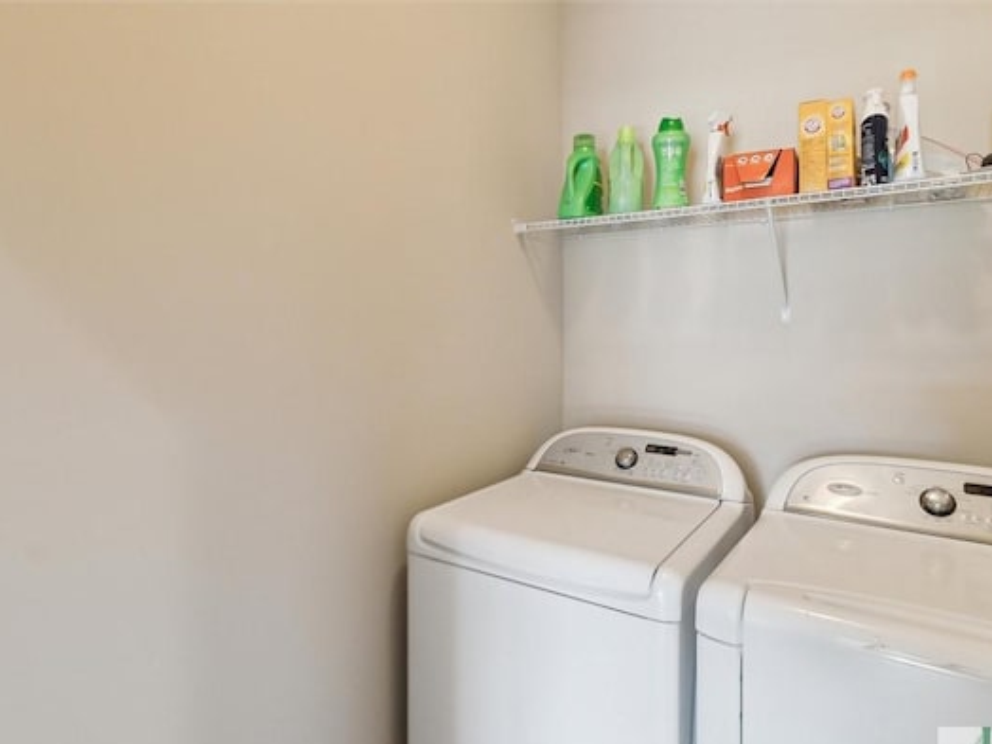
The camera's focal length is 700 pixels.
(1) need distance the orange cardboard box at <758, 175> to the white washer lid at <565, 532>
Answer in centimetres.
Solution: The distance is about 98 centimetres.
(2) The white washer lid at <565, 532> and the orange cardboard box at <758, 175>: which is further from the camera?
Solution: The farther one is the orange cardboard box.
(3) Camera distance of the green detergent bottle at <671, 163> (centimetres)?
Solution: The depth is 183 centimetres.
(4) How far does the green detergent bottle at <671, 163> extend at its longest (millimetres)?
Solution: I'd say 231 millimetres.
